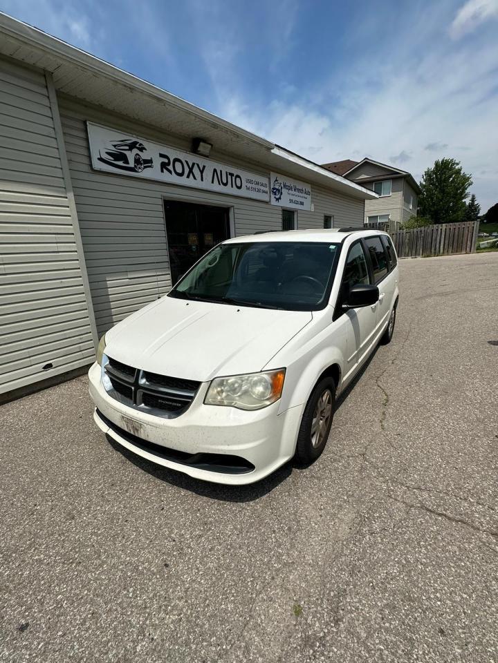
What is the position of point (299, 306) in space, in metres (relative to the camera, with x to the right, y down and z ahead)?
(0.41, -0.21, 2.63)

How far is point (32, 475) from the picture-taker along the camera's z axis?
2604mm

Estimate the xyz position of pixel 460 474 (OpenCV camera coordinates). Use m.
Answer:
(1.59, 1.07, 2.40)

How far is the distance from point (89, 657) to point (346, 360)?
2.46 m

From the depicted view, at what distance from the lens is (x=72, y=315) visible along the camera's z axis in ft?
14.5

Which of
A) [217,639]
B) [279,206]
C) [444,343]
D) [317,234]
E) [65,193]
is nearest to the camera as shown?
[217,639]

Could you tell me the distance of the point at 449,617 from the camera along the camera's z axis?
1.52 m

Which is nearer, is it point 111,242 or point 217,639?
point 217,639

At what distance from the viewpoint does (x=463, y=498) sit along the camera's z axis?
7.18 ft

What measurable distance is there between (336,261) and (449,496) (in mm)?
2016

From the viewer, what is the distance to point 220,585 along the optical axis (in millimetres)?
1728

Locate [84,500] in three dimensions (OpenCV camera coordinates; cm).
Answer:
(-119, 123, 232)

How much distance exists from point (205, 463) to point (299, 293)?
1.57m

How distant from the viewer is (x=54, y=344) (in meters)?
4.27

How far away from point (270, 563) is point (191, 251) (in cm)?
609

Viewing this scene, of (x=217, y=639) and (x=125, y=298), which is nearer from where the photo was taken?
(x=217, y=639)

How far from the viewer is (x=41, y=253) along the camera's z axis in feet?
13.3

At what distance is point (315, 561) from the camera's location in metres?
1.83

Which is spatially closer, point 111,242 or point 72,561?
point 72,561

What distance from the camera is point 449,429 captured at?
116 inches

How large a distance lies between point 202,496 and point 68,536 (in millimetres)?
867

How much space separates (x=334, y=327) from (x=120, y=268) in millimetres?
4125

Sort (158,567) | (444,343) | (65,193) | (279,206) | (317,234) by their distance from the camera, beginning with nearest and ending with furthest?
(158,567)
(317,234)
(65,193)
(444,343)
(279,206)
